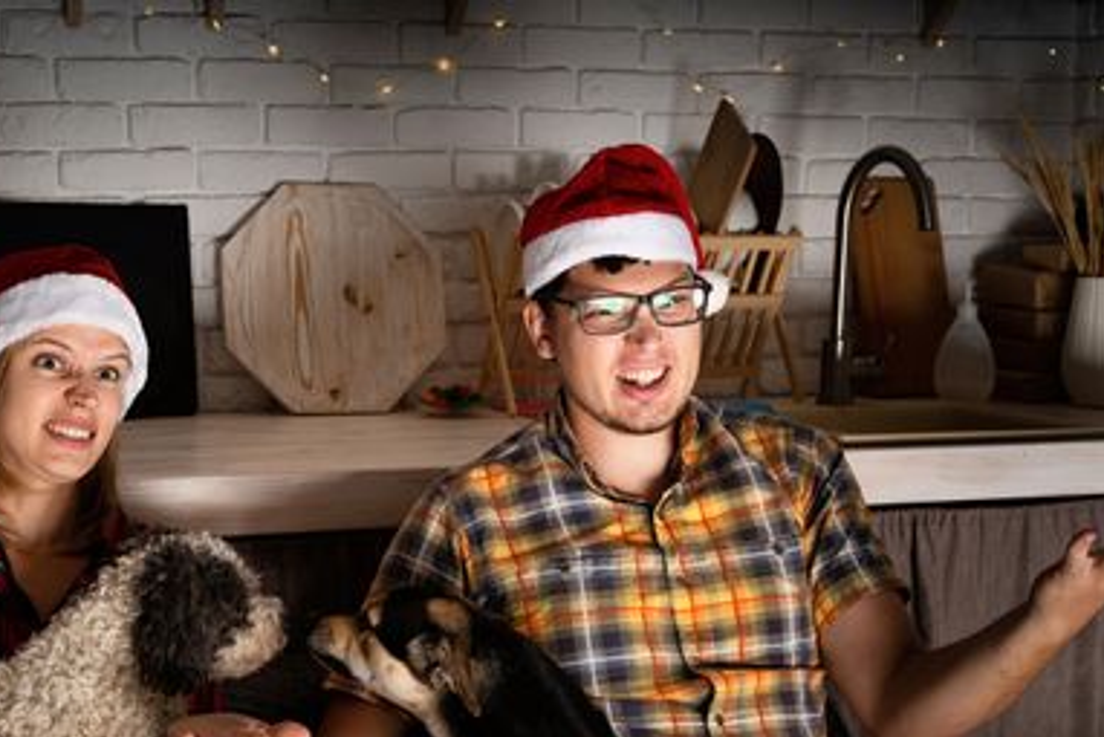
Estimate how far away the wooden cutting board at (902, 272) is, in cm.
266.8
